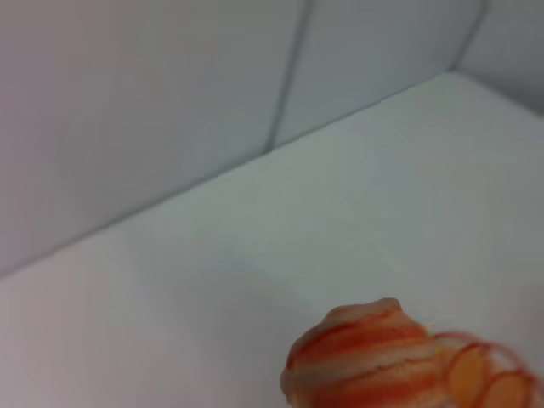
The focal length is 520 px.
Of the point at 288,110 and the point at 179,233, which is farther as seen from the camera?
the point at 288,110

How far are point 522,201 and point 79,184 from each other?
1.463 ft

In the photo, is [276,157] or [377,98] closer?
[276,157]

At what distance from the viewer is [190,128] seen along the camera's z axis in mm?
412

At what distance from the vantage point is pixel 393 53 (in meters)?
0.59

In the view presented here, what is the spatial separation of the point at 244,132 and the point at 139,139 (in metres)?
0.12

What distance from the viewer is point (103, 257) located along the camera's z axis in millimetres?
389

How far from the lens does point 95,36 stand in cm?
29.4

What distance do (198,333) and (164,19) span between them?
208 millimetres

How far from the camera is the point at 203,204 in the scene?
0.45 m

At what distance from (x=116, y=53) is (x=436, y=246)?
32.1cm

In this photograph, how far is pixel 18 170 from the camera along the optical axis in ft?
1.02

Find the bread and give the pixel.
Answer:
(365, 358)

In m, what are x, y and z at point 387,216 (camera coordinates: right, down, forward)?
(0.115, 0.009, 0.492)

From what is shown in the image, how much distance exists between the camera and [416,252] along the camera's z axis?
46.4cm

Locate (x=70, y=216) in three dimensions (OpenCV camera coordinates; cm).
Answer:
(-14.0, 0.7, 37.2)

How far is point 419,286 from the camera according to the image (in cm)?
43.5

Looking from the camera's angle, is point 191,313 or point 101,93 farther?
point 191,313
